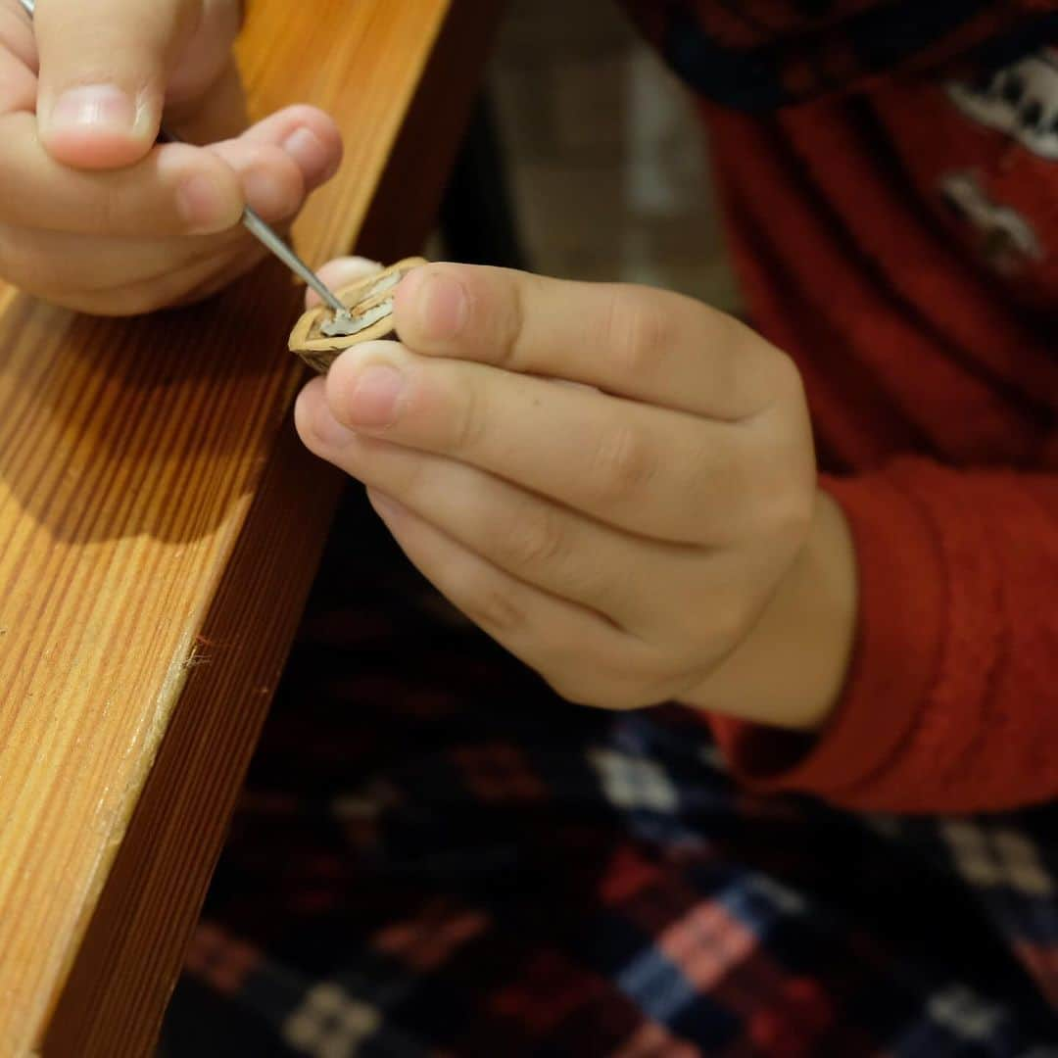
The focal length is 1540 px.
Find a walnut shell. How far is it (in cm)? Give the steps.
Pixel: (361, 312)
Edges: (301, 357), (424, 260)
Size in the image = sqrt((424 - 301)^2 + (357 - 260)^2) = 157 px
True size: about 2.4 cm
Depth = focal length * true size / size in the image = 1540 * 2.4 / 157 = 23.5 cm
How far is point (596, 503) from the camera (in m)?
0.238
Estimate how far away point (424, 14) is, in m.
0.291
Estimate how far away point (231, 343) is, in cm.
25.6
